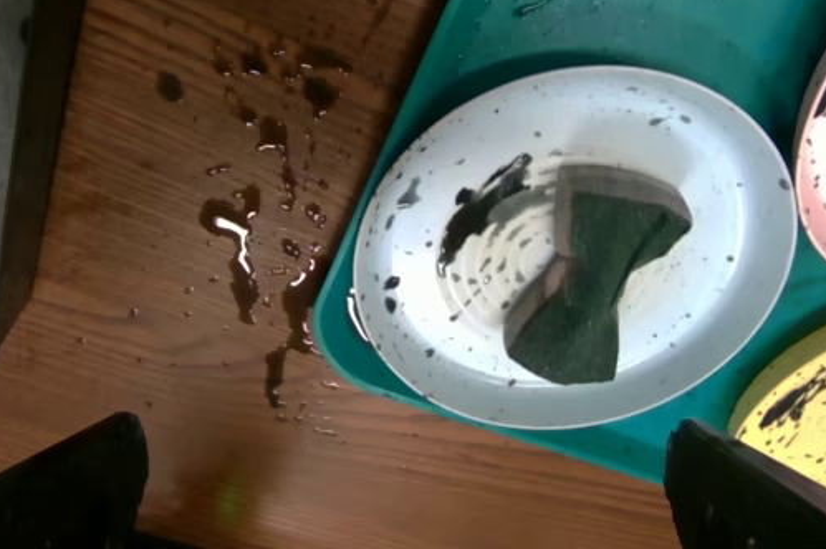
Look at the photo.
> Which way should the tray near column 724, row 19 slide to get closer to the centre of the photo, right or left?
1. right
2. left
2. left
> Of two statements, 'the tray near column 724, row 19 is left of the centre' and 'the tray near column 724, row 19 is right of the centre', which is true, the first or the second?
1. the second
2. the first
1. the second
